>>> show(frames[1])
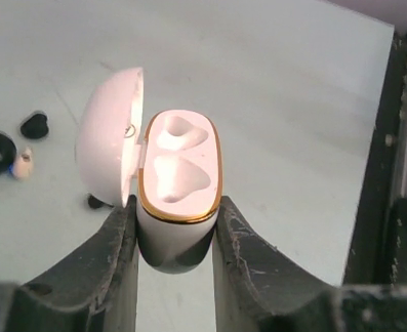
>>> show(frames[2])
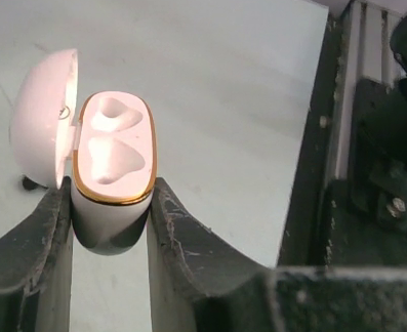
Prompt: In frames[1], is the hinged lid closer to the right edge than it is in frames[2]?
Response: yes

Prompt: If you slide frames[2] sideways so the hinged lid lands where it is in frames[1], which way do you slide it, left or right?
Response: right

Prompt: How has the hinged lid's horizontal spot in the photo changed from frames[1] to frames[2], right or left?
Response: left

